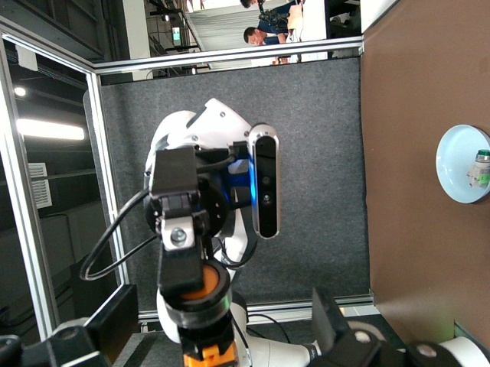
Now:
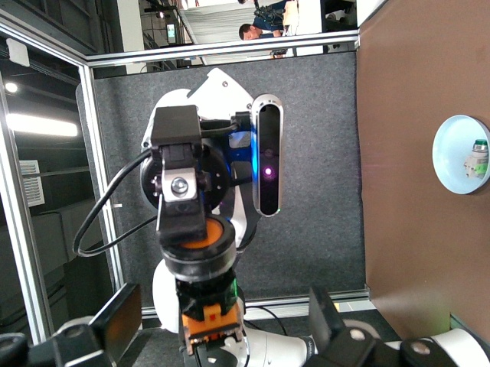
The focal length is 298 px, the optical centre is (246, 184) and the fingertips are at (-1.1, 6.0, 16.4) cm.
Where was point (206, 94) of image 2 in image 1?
[205, 124]
